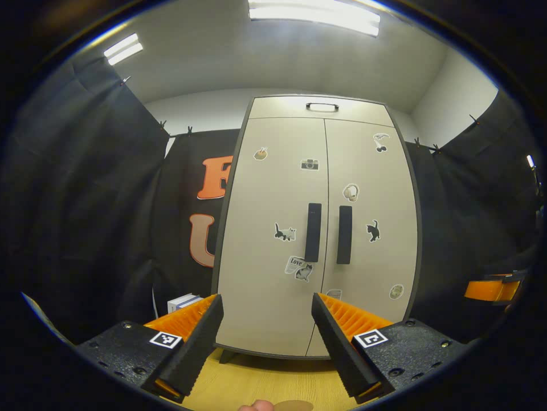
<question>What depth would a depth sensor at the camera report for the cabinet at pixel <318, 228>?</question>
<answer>38.2 cm</answer>
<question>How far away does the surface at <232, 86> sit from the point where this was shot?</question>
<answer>149.0 cm</answer>
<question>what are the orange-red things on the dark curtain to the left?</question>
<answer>They're large letters, an F or R shape above a U.</answer>
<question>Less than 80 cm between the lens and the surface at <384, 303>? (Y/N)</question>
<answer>Y</answer>
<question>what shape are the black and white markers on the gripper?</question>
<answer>They are square.</answer>
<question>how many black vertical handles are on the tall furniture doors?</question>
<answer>Two handles</answer>
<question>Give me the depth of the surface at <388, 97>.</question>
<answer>139.4 cm</answer>
